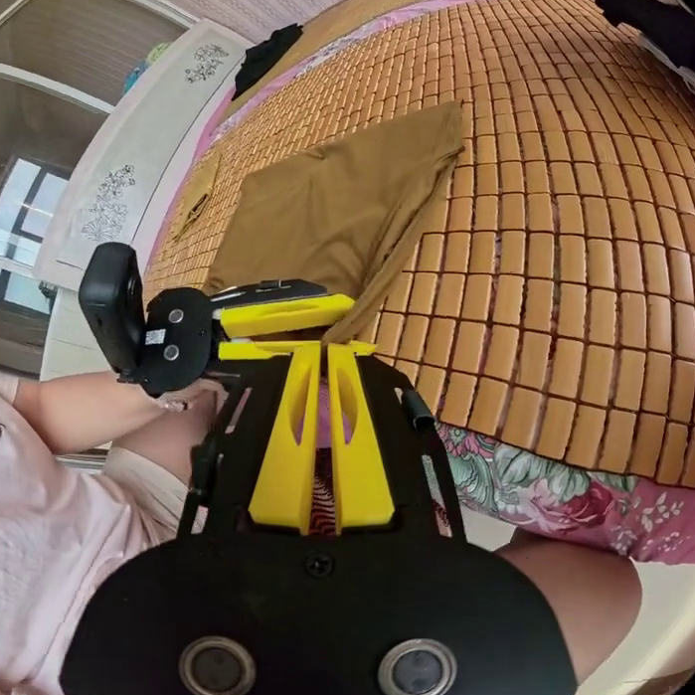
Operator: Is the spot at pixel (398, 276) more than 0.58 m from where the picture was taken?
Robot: No.
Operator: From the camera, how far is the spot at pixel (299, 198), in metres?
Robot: 0.349 m.
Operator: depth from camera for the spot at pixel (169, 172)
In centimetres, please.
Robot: 96.5 cm.
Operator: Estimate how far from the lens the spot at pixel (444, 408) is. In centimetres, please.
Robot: 18.9 cm.
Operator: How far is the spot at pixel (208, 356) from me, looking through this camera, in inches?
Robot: 6.8 in.
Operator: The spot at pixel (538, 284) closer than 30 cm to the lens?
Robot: Yes.
